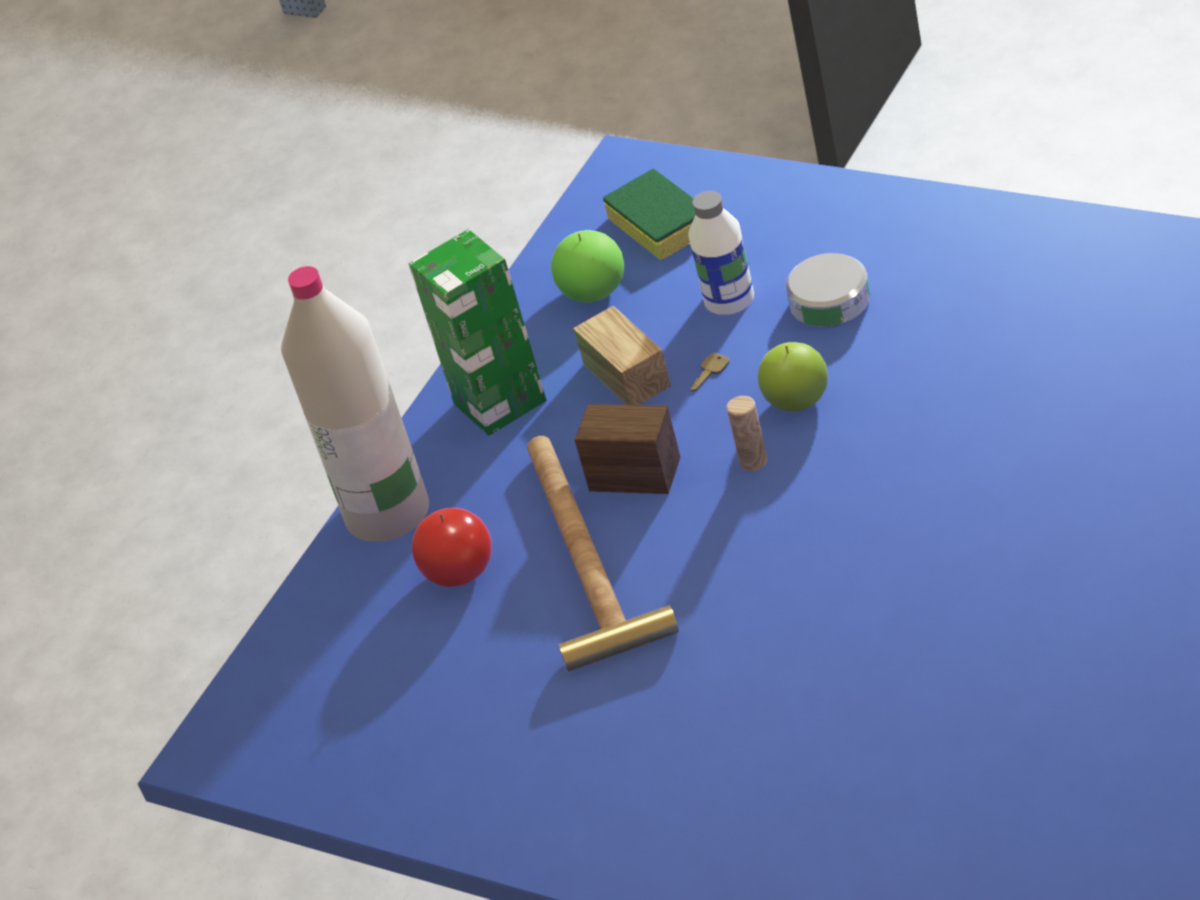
Depth estimate for the spot at (826,68), please. -> 419 cm
Guess how far the cylinder at (747,433) is from the lens. -> 272 cm
How far does the camera sit from the bottle at (351,412)? -> 268 cm
Tell me if the spot at (321,506) is farther away than the can at (827,290). Answer yes or no. -> yes
Is the spot at (1136,838) located more distant from the camera compared to the block at (622,357)? Answer yes or no. -> no
Depth to the spot at (351,459), please. -> 272 cm
